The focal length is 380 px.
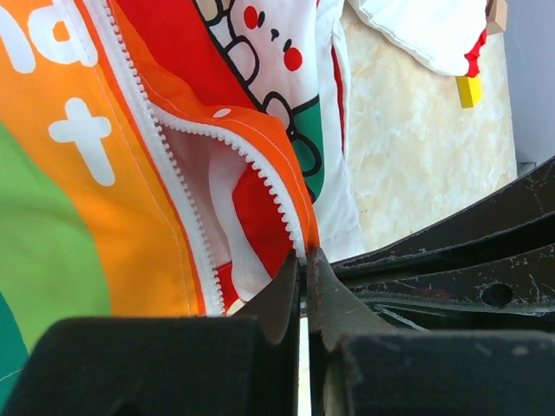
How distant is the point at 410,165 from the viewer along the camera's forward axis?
0.34 metres

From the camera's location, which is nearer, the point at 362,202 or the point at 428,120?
the point at 362,202

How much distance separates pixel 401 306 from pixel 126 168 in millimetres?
117

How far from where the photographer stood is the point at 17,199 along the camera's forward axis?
0.14 meters

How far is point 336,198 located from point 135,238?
0.325 feet

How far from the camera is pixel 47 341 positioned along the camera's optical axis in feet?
0.12

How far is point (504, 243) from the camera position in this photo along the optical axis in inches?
4.88

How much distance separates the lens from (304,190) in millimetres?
139

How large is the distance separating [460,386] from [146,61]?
0.19 metres

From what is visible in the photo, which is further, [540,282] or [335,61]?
[335,61]

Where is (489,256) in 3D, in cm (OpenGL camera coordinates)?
(7.6, -1.7, -12.8)

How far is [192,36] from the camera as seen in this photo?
191 mm

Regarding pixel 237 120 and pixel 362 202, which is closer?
pixel 237 120

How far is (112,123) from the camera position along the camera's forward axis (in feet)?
0.46

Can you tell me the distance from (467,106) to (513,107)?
20.0 cm

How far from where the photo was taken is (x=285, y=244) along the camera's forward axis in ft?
0.49

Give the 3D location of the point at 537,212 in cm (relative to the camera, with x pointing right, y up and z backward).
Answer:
(8.6, -0.2, -11.6)

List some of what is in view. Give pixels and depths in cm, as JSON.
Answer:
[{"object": "white zipper", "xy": [154, 148], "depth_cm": 14.5}]
